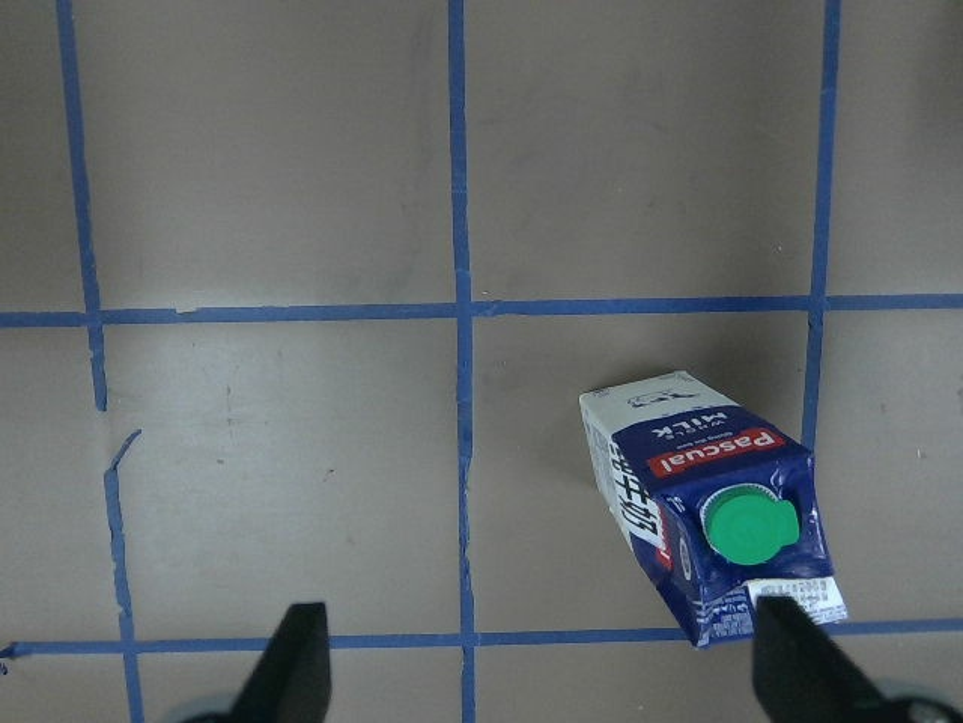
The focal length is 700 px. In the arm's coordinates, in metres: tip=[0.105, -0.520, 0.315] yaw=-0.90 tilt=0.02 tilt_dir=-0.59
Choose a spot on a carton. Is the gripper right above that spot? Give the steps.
Carton: at (707, 521)
Where the gripper would land: (496, 398)
Error right in the picture ≈ 0.081 m
Error up in the picture ≈ -0.023 m
Picture right, in the arm's axes = (cos(yaw), sin(yaw)) = (cos(-0.90), sin(-0.90)) = (0.622, -0.783)
Picture up, in the arm's axes = (-sin(yaw), cos(yaw)) = (0.783, 0.622)
Move = error right × picture right + error up × picture up = 0.081 × (0.622, -0.783) + (-0.023) × (0.783, 0.622) = (0.032, -0.078) m
Target = tip + move = (0.105, -0.520) + (0.032, -0.078) = (0.137, -0.598) m
Distance to move = √(0.032² + (-0.078)²) = 0.084 m
Lined up (within 0.02 m)? 0.084 ≥ 0.02, so no
